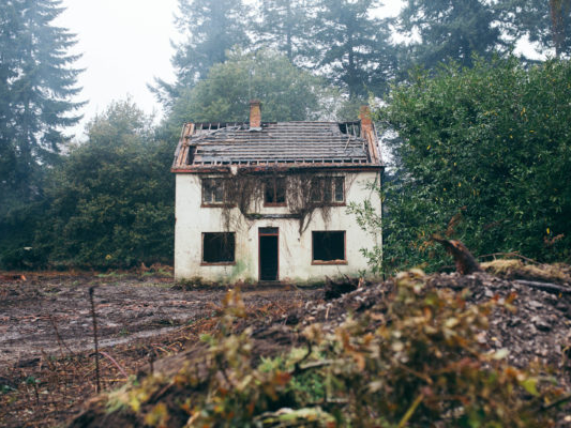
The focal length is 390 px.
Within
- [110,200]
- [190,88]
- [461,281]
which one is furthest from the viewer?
[190,88]

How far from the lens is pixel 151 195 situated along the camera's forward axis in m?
25.0

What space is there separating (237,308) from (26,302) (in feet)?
40.4

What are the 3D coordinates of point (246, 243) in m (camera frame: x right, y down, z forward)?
(-1.63, 1.25, 16.71)

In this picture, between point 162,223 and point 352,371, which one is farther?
point 162,223

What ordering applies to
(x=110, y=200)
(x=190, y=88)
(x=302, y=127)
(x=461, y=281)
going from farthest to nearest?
(x=190, y=88)
(x=110, y=200)
(x=302, y=127)
(x=461, y=281)

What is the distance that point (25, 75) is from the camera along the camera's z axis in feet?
94.2

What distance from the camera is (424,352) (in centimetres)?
200

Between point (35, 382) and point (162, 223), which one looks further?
point (162, 223)

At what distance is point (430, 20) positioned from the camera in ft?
99.9

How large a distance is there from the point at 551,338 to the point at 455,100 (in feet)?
28.7

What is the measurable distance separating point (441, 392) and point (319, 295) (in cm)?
412

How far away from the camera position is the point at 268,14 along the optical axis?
39886 millimetres

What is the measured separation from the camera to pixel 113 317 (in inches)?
365

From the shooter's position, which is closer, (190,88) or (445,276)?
(445,276)

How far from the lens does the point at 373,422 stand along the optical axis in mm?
2049

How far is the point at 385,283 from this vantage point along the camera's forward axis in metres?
3.80

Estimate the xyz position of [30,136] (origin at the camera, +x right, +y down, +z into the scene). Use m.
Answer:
(-18.96, -5.78, 29.57)

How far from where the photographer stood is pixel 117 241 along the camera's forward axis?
2331cm

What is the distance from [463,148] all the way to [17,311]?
12050mm

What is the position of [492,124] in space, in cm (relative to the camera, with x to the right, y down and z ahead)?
(489, -212, 917)

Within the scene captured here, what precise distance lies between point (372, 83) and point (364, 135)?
60.1 ft

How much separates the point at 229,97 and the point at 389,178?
45.2ft
